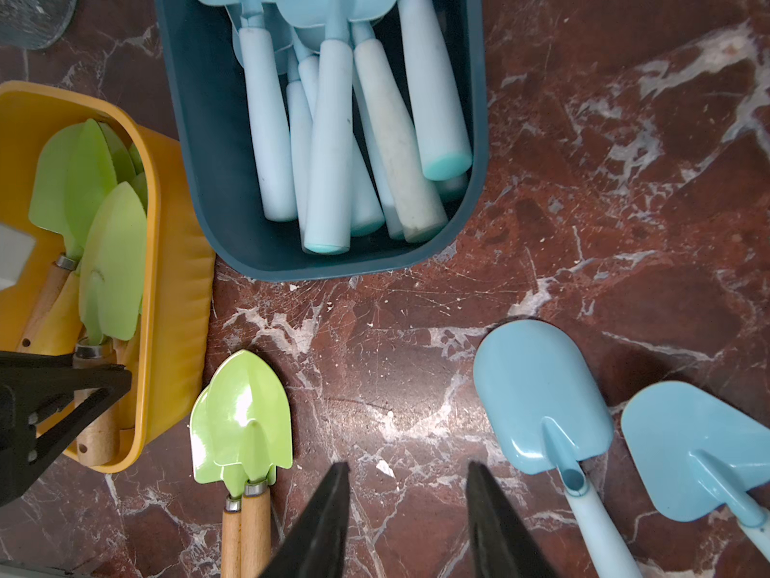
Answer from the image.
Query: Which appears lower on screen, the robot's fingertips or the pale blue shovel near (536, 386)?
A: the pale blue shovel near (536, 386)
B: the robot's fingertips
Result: B
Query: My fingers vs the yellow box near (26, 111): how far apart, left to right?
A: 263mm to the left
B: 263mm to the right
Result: A
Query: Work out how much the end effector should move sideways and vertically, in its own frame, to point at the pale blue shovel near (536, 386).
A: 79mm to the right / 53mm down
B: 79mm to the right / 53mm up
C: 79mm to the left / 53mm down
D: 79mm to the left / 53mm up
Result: A
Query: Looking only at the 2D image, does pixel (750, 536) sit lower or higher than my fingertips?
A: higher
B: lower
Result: B
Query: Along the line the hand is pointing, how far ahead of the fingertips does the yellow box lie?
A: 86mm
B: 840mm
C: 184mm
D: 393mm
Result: C
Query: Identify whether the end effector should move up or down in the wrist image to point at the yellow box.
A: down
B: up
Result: B
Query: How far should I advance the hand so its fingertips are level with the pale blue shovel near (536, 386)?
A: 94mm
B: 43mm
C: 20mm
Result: A
